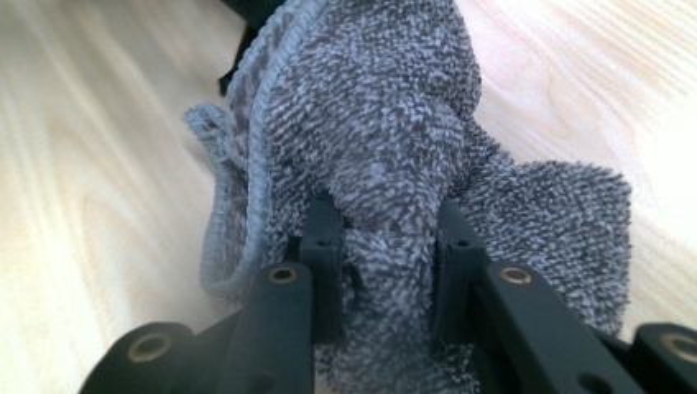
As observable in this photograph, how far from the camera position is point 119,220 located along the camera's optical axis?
131 mm

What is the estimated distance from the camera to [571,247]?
0.087 metres

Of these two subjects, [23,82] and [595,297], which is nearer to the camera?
[595,297]

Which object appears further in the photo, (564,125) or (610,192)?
(564,125)

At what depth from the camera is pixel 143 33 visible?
0.169 metres

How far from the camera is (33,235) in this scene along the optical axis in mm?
130

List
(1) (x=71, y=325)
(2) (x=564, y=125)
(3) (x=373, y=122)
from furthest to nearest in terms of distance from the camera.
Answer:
1. (2) (x=564, y=125)
2. (1) (x=71, y=325)
3. (3) (x=373, y=122)

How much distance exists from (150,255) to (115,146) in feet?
0.167

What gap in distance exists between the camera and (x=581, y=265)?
8.7 cm

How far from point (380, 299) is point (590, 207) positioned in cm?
5.8

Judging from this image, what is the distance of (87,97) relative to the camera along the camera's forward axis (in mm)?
154

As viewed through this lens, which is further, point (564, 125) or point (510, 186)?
point (564, 125)

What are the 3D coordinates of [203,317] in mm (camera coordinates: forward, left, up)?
(114, 46, -39)

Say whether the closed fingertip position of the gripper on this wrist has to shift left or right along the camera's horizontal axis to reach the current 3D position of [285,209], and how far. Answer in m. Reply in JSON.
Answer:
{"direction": "left", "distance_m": 0.024}

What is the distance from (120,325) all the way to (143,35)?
132 mm

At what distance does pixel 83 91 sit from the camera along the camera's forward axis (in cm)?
15.6

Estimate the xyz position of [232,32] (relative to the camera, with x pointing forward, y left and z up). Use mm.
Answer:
(169, 55, 78)

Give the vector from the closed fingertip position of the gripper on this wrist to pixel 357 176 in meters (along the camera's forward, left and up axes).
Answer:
(-0.036, 0.007, 0.011)

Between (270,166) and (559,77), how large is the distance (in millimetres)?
140

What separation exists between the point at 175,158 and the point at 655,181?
0.186 m

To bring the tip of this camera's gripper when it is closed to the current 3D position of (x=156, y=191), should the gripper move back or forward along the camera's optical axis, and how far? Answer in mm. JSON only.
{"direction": "forward", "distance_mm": 24}

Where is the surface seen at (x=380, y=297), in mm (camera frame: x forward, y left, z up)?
(72, -7, -21)

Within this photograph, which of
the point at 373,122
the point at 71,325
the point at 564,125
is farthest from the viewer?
the point at 564,125

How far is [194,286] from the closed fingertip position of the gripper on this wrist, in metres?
0.066

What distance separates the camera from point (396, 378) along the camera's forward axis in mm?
75

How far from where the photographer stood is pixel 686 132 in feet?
0.472

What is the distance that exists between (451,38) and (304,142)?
0.043 meters
